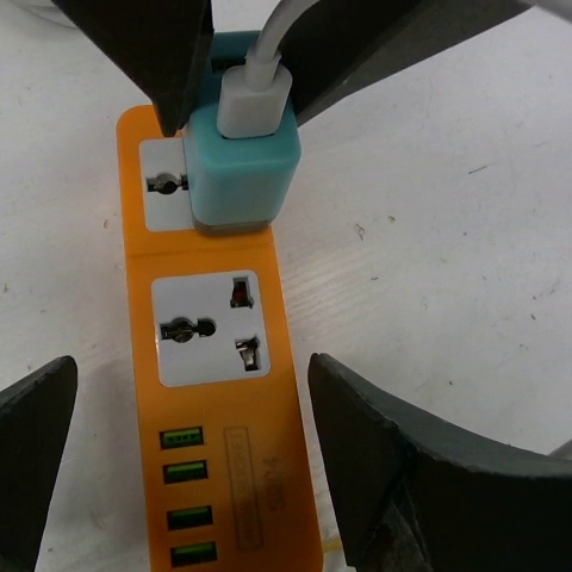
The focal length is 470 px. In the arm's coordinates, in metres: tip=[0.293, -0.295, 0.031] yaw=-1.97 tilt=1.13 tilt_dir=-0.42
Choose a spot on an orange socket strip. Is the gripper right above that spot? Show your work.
Orange socket strip: pixel (255, 489)
Going straight down, the gripper lands at: (194, 366)
Error right in the picture ≈ 0.018 m
Error up in the picture ≈ -0.036 m
Picture right, in the arm's axes = (cos(yaw), sin(yaw)) = (cos(-1.97), sin(-1.97)) = (-0.389, -0.921)
Picture up, in the arm's axes = (-sin(yaw), cos(yaw)) = (0.921, -0.389)
Move = error right · picture right + error up · picture up = 0.018 · (-0.389, -0.921) + (-0.036) · (0.921, -0.389) = (-0.040, -0.003) m
New position = tip + move = (0.293, -0.295) + (-0.040, -0.003) = (0.253, -0.298) m
Distance to move = √((-0.040)² + (-0.003)²) = 0.040 m
Lined up (within 0.02 m)? 0.040 ≥ 0.02, so no
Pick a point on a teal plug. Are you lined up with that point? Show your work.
Teal plug: pixel (240, 178)
Going straight down, the gripper lands at: (194, 366)
Error right in the picture ≈ 0.010 m
Error up in the picture ≈ 0.039 m
Picture right, in the arm's axes = (cos(yaw), sin(yaw)) = (cos(-1.97), sin(-1.97)) = (-0.389, -0.921)
Picture up, in the arm's axes = (-sin(yaw), cos(yaw)) = (0.921, -0.389)
Move = error right · picture right + error up · picture up = 0.010 · (-0.389, -0.921) + 0.039 · (0.921, -0.389) = (0.032, -0.024) m
New position = tip + move = (0.293, -0.295) + (0.032, -0.024) = (0.325, -0.319) m
Distance to move = √(0.032² + (-0.024)²) = 0.040 m
Lined up (within 0.02 m)? 0.040 ≥ 0.02, so no
